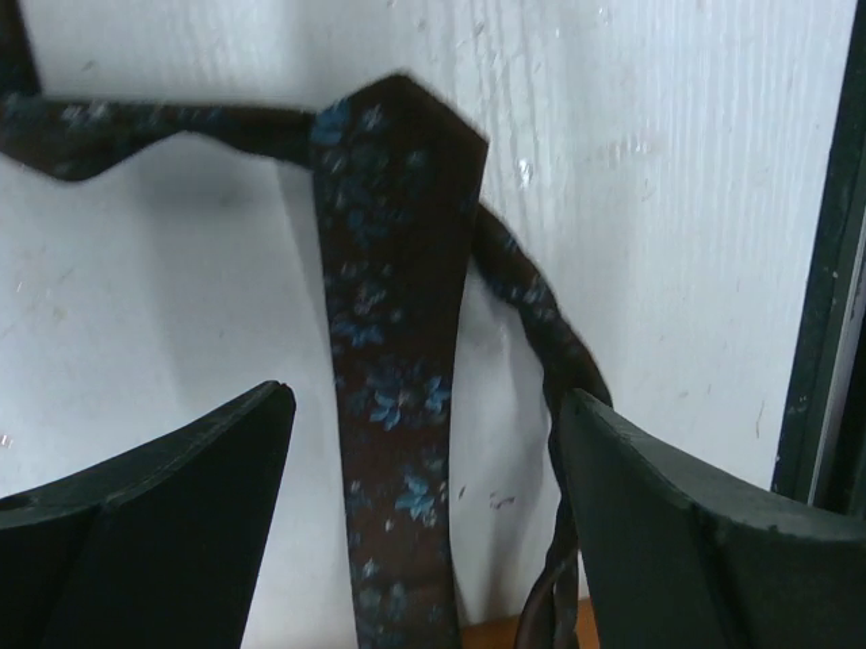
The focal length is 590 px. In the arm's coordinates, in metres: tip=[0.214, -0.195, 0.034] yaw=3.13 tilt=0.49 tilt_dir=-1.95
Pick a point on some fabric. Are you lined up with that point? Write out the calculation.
Fabric: at (393, 154)
Where the gripper would land: (414, 366)
Error right in the picture ~ -0.005 m
Error up in the picture ~ 0.058 m
Picture right, in the arm's axes = (cos(yaw), sin(yaw)) = (cos(3.13), sin(3.13)) = (-1.000, 0.012)
Picture up, in the arm's axes = (-sin(yaw), cos(yaw)) = (-0.012, -1.000)
Move = error right * picture right + error up * picture up = -0.005 * (-1.000, 0.012) + 0.058 * (-0.012, -1.000) = (0.004, -0.058) m
New position = tip + move = (0.214, -0.195) + (0.004, -0.058) = (0.218, -0.253) m
Distance to move = sqrt(0.004**2 + (-0.058)**2) = 0.058 m
Lined up (within 0.02 m)? 0.058 >= 0.02, so no
